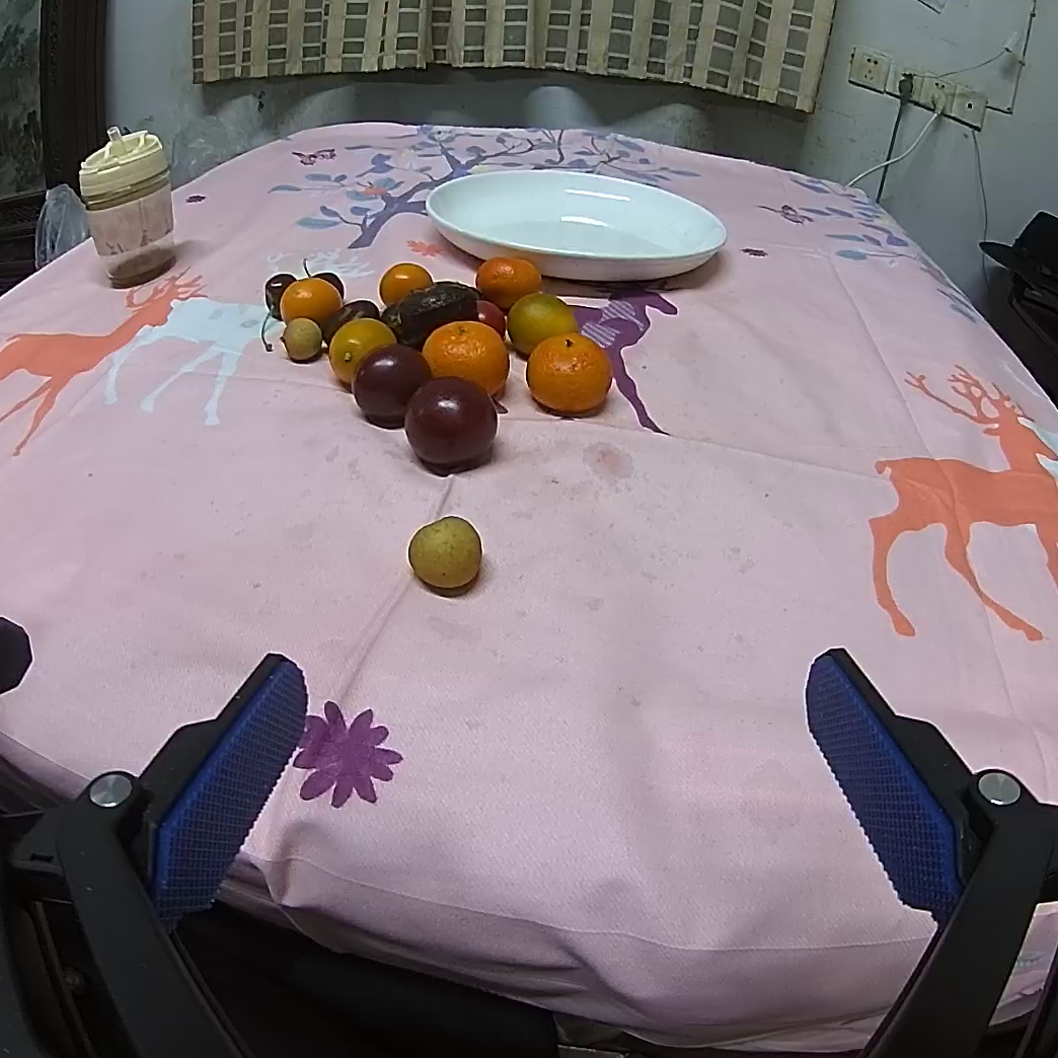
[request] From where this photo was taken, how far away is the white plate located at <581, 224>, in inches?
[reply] 21.8 in
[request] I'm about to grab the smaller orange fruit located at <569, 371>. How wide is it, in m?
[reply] 0.042 m
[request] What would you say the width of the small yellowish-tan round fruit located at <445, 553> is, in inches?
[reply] 1.1 in
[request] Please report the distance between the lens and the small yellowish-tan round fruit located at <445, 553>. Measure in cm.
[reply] 21.8 cm
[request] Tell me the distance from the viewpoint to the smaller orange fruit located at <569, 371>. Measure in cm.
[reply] 30.8 cm
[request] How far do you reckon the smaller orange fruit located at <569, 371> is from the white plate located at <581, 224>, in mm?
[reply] 309 mm
